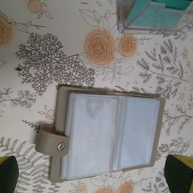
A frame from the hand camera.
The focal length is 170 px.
Lining my fingers up with the box at column 130, row 24 takes a sideways move of 2 in to the right.
The approach depth from the fingertips to the box at column 130, row 24 is about 6 in.
